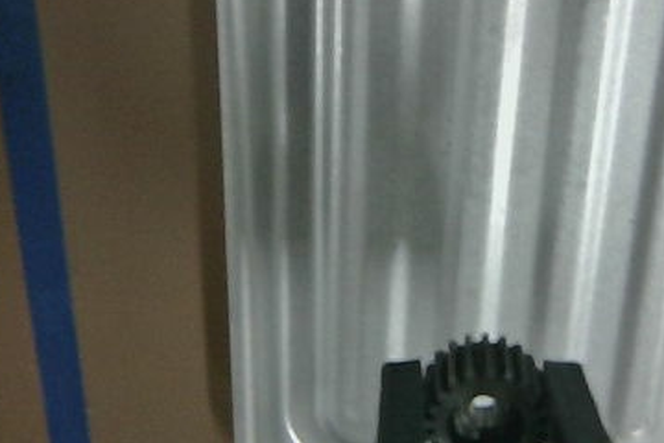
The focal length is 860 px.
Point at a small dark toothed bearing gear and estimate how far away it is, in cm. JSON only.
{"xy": [486, 419], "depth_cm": 14.5}
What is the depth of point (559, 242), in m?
0.185
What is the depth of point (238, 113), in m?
0.175
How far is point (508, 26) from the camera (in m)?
0.169
